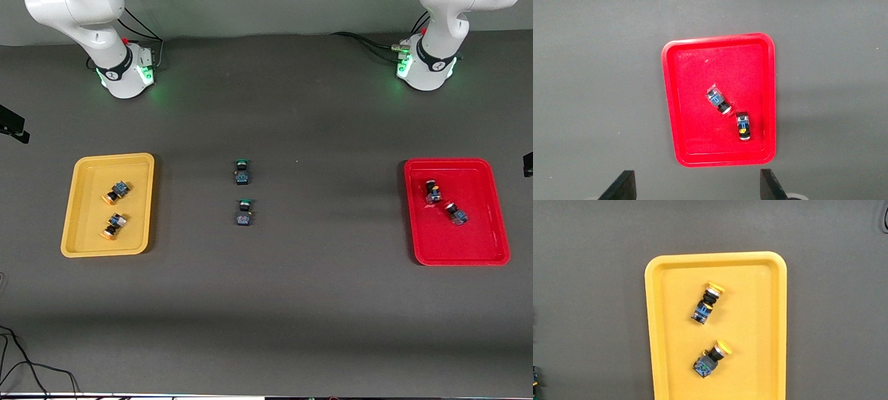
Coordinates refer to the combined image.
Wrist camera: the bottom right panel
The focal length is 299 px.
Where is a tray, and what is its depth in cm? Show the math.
Location: (673, 311)
Edges: (650, 339), (786, 335)
Size in the image = √((786 − 650)² + (339 − 335)²) = 136 px
Real size ≈ 26.5 cm
Distance from the camera = focal length × real size / size in the image = 299 × 26.5 / 136 = 58.3 cm
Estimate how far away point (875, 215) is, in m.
0.547
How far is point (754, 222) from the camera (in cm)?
55.8
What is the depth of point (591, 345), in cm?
62.0
